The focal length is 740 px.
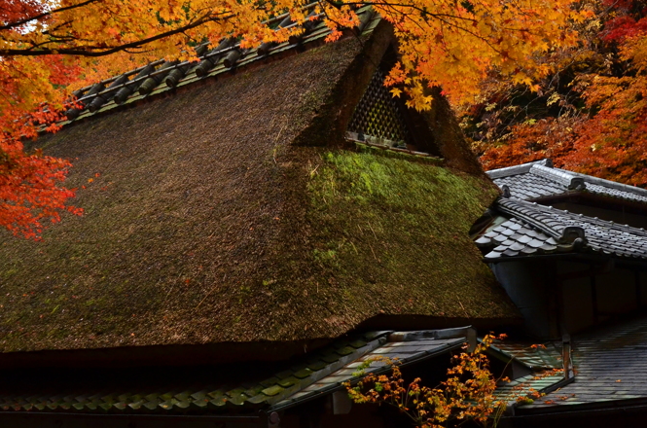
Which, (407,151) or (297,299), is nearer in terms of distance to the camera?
(297,299)

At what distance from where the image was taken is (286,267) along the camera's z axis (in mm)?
6250

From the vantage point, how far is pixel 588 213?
45.3 ft

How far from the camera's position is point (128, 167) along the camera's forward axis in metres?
9.82

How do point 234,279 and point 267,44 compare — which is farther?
point 267,44

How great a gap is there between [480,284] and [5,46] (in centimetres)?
526

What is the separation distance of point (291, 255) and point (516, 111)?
49.9 ft

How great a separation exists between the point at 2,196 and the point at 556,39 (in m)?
5.12

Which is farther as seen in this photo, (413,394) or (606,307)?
(606,307)

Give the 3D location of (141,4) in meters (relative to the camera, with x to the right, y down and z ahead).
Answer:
(-1.29, -1.49, 5.22)

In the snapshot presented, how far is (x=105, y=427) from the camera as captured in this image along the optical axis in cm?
654

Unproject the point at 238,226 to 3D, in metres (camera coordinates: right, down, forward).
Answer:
(-0.80, 0.11, 6.94)

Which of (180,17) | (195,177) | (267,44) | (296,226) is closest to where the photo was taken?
(180,17)

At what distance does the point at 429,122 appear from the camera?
9.74 metres

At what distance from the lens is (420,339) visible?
6.33m

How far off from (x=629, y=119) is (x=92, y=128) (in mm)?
10791

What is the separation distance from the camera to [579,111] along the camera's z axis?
18.6 meters

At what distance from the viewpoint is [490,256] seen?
8153 mm

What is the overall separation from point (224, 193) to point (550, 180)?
844cm

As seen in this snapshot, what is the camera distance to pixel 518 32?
602cm

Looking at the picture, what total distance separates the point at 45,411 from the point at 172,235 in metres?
2.05

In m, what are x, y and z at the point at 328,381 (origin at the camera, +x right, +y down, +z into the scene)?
(0.04, 1.29, 5.70)

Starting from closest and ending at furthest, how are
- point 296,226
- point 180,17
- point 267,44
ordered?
point 180,17, point 296,226, point 267,44
